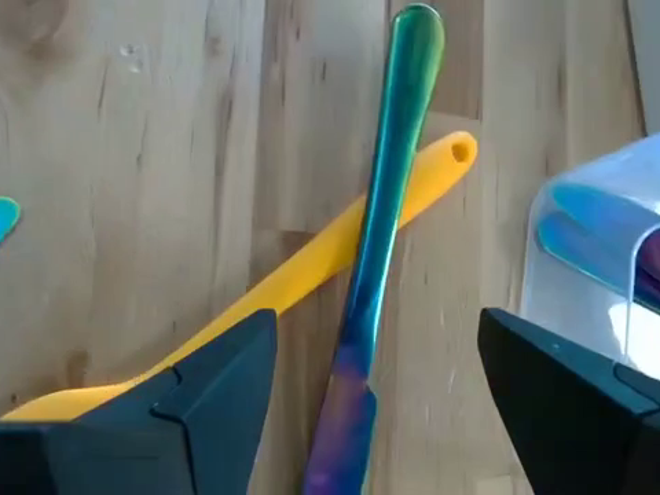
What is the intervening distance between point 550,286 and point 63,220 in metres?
0.17

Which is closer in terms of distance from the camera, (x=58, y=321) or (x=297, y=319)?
(x=58, y=321)

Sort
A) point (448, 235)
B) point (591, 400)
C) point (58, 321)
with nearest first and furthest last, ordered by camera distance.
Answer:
point (591, 400) < point (58, 321) < point (448, 235)

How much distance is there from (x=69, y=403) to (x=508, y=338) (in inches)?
4.49

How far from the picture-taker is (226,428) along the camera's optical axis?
0.07 metres

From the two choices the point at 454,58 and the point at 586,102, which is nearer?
the point at 454,58

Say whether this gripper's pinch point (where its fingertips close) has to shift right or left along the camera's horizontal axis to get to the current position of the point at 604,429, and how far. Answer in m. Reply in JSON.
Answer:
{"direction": "right", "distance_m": 0.026}

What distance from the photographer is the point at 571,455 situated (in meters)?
0.07

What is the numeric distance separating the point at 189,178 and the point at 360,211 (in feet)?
0.18

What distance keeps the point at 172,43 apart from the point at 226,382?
117 millimetres

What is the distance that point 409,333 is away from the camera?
16.0 centimetres

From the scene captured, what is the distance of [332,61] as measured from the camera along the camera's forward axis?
0.519 ft

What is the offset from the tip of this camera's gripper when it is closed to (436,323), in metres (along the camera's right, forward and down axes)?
(0.026, 0.055, 0.010)

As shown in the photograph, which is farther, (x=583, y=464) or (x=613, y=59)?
(x=613, y=59)

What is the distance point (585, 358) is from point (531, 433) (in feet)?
0.06

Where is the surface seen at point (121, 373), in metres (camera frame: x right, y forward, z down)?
(-0.061, 0.130, 0.037)

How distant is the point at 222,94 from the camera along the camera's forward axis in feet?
0.48

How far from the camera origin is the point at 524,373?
0.08 metres

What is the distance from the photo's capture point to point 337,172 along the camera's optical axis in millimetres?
156

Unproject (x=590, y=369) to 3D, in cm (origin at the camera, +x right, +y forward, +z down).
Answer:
(4.2, 7.1, 2.0)

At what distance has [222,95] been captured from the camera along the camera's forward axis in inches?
5.72

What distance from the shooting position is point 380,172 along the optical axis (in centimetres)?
14.5

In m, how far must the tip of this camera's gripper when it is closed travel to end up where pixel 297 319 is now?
0.05

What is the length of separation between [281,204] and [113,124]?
0.06 meters

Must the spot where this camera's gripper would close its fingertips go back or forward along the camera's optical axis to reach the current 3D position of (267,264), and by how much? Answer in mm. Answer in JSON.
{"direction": "forward", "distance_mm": 37}

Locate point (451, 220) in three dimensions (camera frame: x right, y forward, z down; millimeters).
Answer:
(47, 169, -10)

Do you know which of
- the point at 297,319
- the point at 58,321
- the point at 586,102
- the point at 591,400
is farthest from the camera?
the point at 586,102
